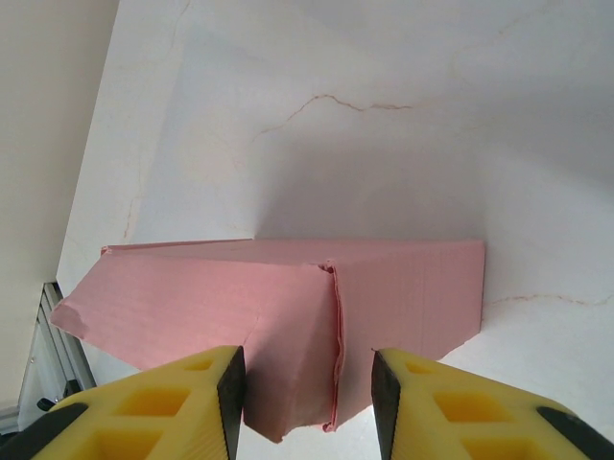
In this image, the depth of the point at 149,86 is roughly four hundred four millimetres.
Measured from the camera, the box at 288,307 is ninety-two millimetres away.
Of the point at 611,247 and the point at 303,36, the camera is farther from the point at 303,36.
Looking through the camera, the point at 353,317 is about ninety-four millimetres away.
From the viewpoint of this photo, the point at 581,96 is one hundred forty-two millimetres away.
